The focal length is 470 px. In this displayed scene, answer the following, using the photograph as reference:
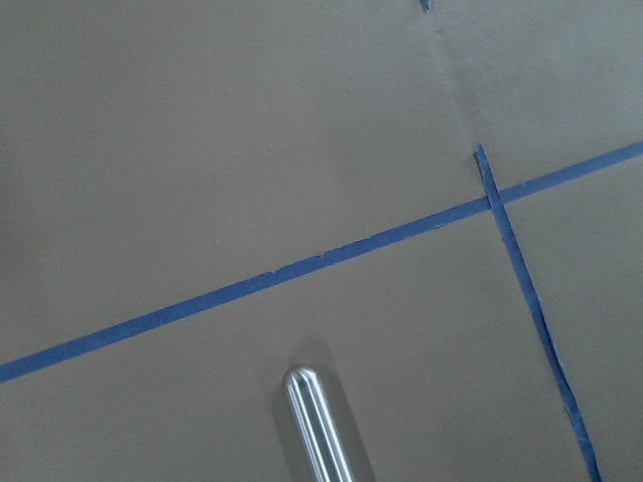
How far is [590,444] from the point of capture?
330 mm

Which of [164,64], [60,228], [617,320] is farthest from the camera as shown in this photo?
[617,320]

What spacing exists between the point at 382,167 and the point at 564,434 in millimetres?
227

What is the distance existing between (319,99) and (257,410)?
0.685 feet

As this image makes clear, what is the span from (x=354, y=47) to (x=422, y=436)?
27.0cm

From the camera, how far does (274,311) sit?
30.1 centimetres

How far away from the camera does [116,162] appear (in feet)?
0.962

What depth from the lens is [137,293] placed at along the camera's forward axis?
0.944ft

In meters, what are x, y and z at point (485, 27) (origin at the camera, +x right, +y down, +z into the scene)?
(0.123, -0.162, 0.349)

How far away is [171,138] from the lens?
30.1 cm

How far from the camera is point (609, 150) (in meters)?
0.358

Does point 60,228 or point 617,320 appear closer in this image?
point 60,228

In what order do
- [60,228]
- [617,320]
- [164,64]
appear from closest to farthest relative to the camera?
[60,228], [164,64], [617,320]

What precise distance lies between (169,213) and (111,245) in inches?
1.57

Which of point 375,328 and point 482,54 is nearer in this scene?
point 375,328

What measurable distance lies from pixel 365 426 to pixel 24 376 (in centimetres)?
20.9

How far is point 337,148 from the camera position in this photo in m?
0.320

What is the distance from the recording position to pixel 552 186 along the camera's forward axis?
13.60 inches

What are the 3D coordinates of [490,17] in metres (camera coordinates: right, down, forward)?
(0.127, -0.170, 0.351)

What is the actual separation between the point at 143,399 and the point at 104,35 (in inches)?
9.08

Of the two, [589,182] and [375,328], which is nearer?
[375,328]

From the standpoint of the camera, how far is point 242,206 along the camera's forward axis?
0.305 m

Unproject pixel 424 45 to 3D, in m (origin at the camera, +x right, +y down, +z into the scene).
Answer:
(0.074, -0.144, 0.339)
